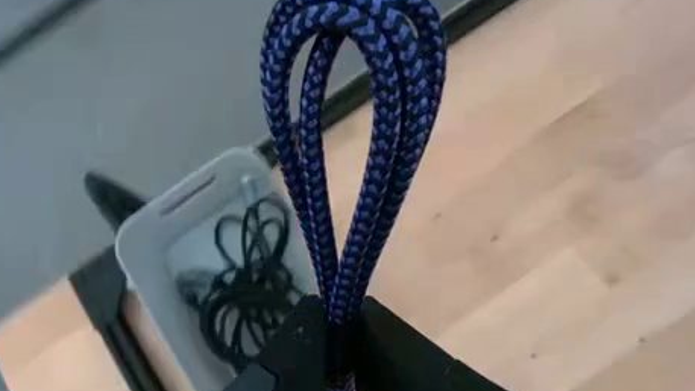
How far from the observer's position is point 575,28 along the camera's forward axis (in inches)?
19.32

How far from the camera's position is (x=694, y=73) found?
1.546ft

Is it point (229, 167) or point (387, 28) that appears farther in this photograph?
point (229, 167)

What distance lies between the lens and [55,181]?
1366 millimetres

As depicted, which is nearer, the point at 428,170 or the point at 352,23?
the point at 352,23

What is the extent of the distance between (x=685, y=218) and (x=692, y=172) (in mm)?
42

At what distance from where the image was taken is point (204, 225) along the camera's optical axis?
0.453 metres

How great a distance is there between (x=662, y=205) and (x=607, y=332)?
12.0 cm

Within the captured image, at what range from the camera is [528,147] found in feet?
1.529

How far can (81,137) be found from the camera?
140.0cm

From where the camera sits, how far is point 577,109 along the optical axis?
1.547ft

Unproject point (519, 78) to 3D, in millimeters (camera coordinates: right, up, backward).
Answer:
(158, 108, -483)

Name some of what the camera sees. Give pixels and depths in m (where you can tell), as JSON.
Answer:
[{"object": "bin", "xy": [208, 262], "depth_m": 0.452}, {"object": "black cables", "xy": [252, 262]}, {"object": "blue cable", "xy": [345, 152]}]

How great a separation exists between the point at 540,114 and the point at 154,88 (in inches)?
48.46

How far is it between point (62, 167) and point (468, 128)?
1.308 m

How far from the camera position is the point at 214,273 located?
1.467 ft

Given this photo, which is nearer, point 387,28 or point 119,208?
point 387,28

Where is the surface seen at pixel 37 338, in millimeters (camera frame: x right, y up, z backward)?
(-310, -143, -452)
